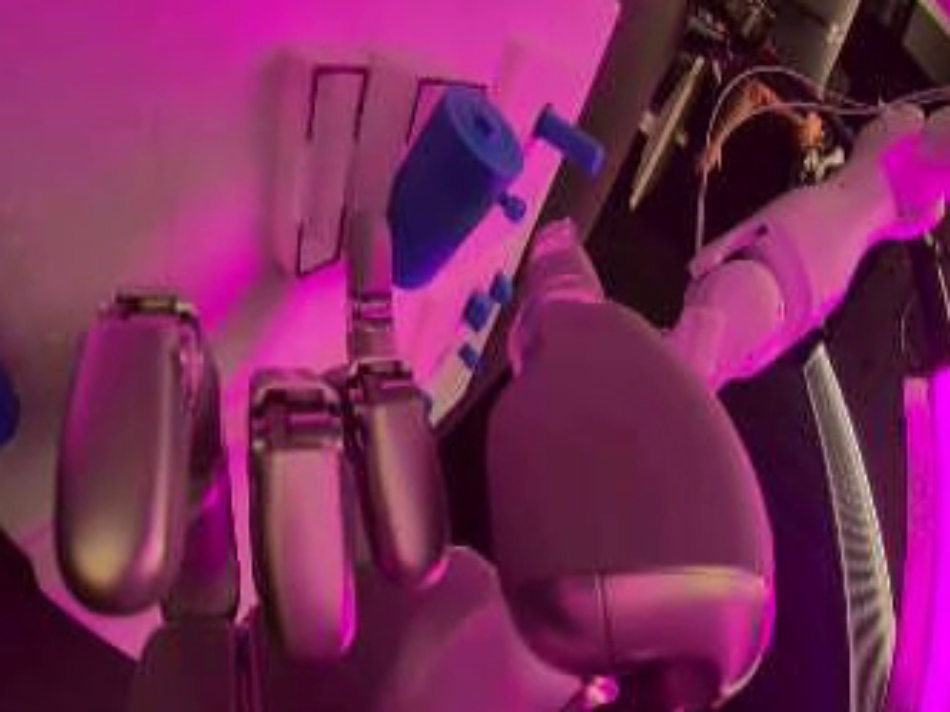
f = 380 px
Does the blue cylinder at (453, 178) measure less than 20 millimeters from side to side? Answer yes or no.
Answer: No
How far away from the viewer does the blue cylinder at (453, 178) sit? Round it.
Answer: 12 centimeters
